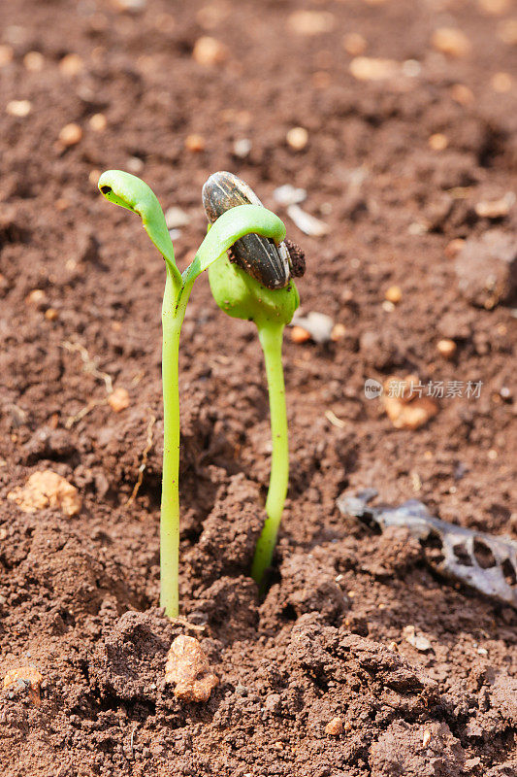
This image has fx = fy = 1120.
- The small pebble located at (47, 493) is less than 6 cm from camera, true?
1: No 2: Yes
- 1
- Work out how far the green shoot emerging from soil located at (173, 329) is from the camera's viewpoint.
1: 12 cm 2: 26 cm 3: 18 cm
- 1
- Estimate how far from the lens the seed shell on sprout is.
1: 12 cm 2: 6 cm 3: 27 cm 4: 3 cm
- 1
- How far is the small pebble located at (47, 493) away from the seed shell on sprout located at (249, 245)?
1: 1 cm 2: 2 cm 3: 4 cm 4: 9 cm
- 3
